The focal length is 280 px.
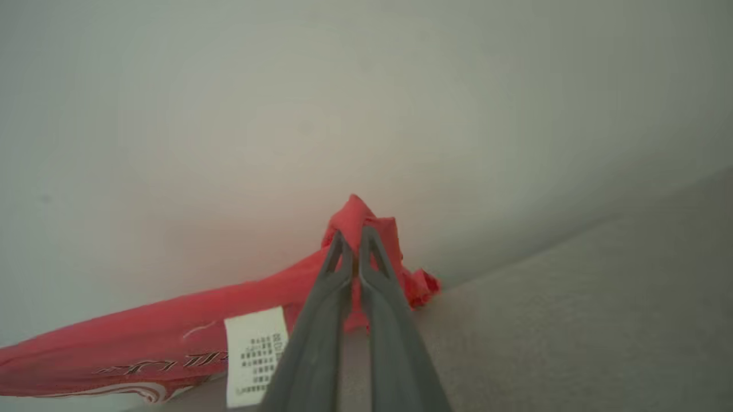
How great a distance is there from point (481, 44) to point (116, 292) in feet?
1.742

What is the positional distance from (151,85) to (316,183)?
164 mm

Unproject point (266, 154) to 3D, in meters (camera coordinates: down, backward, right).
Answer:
(-0.071, -0.272, -0.099)

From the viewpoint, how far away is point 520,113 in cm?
25.6

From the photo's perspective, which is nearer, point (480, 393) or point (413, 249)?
point (480, 393)

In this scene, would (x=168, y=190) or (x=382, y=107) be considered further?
(x=168, y=190)

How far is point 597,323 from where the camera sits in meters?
0.165

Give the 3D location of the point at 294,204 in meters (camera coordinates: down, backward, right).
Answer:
(-0.025, -0.306, -0.081)

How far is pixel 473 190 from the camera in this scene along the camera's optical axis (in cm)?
30.2

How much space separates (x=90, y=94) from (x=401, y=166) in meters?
0.288

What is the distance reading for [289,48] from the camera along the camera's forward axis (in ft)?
0.723

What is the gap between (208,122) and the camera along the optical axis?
0.824 feet

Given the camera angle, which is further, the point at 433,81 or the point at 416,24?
the point at 433,81

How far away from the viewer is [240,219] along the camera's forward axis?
315 mm

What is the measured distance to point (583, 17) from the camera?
21.1 centimetres

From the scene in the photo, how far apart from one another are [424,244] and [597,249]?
0.174 metres

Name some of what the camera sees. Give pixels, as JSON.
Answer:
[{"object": "white label", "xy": [255, 355]}]

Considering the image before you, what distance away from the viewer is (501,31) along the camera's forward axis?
217 millimetres
